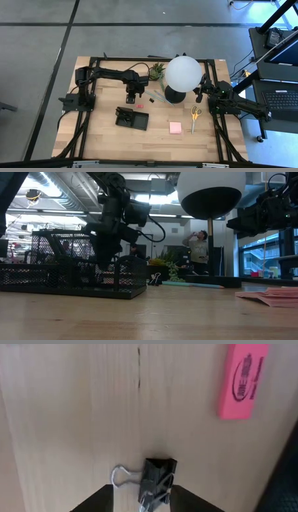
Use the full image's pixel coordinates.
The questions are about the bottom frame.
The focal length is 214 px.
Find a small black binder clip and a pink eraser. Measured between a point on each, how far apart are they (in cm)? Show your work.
Small black binder clip: at (160, 471), depth ~ 13.6 cm
Pink eraser: at (245, 376), depth ~ 12.2 cm
Difference in the image plane ~ 7.3 cm
Depth difference = 13.6 - 12.2 = 1.4 cm
Straight-line distance = sqrt(difference in the image plane**2 + depth difference**2) = sqrt(7.3**2 + 1.4**2) = 7.4 cm
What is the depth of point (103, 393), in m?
0.121
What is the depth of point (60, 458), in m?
0.134
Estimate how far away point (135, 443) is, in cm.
13.5
